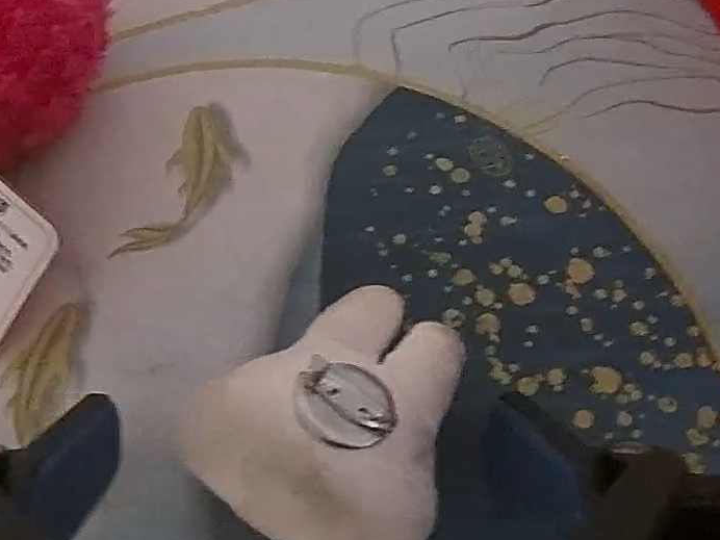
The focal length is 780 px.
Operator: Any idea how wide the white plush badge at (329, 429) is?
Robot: Approx. 4.1 cm.
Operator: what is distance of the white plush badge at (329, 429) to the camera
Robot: Approx. 13.4 cm.
